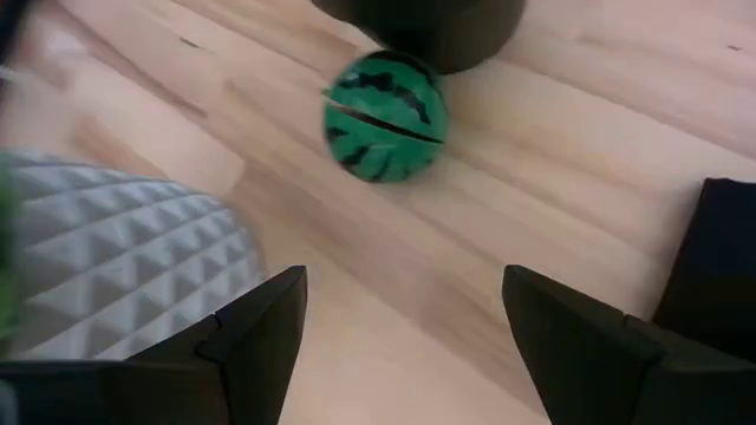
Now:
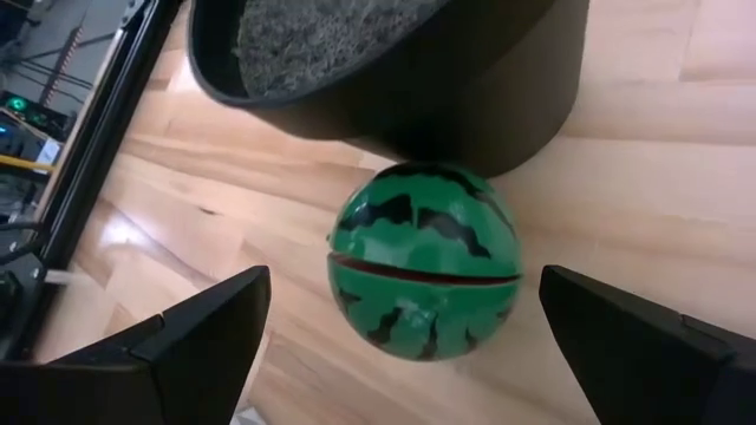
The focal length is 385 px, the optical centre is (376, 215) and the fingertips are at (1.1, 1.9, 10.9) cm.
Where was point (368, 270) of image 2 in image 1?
[356, 116]
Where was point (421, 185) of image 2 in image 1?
[400, 70]
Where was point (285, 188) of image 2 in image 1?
[271, 39]
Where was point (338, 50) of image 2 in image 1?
out of view
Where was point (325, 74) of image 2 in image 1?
out of view
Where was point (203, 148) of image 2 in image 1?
out of view
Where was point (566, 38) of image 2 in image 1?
out of view
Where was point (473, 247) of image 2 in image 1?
[422, 116]
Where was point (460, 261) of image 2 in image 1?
[413, 123]
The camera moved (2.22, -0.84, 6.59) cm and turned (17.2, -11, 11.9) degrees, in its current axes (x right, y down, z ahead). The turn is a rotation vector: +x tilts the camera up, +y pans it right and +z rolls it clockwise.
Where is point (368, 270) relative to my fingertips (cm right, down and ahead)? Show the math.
Same point in image 1: (356, 116)
Lens distortion: small
With the camera's turn undone = (356, 116) rotated by (-17.2, 11, -11.9) degrees = (422, 231)
Parallax in x = 422 − 368 = 54 px
Pixels from centre = 422 − 376 = 46 px
Depth = (focal length × move right − pixels from centre × move ahead) ÷ parallax = (385 × 2.22 − 46 × 6.59) ÷ 54 = (854.7 − 303.14) ÷ 54 = 551.56 ÷ 54 = 10.2 cm
Right of the camera = (x − centre x) × depth ÷ focal length = (368 − 376) × 10.2 ÷ 385 = -0.2 cm
Down from the camera = (y − centre y) × depth ÷ focal length = (270 − 215) × 10.2 ÷ 385 = 1.5 cm
Offset = (right, down, depth) − fingertips = (-0.2, 1.5, 10.2) − (1.1, 1.9, 10.9) = (-1.3, -0.4, -0.7) cm
Between the fingers? yes
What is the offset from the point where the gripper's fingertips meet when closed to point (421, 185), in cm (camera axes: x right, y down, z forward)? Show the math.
Same point in image 1: (400, 70)
Lens distortion: small
With the camera's turn undone = (400, 70) rotated by (-17.2, 11, -11.9) degrees = (454, 180)
Parallax in x = 454 − 421 = 33 px
Pixels from centre = 454 − 376 = 78 px
Depth = (focal length × move right − pixels from centre × move ahead) ÷ parallax = (385 × 2.22 − 78 × 6.59) ÷ 33 = (854.7 − 514.02) ÷ 33 = 340.68 ÷ 33 = 10.3 cm
Right of the camera = (x − centre x) × depth ÷ focal length = (421 − 376) × 10.3 ÷ 385 = 1.2 cm
Down from the camera = (y − centre y) × depth ÷ focal length = (185 − 215) × 10.3 ÷ 385 = -0.8 cm
Offset = (right, down, depth) − fingertips = (1.2, -0.8, 10.3) − (1.1, 1.9, 10.9) = (0.1, -2.7, -0.6) cm
Between the fingers? no
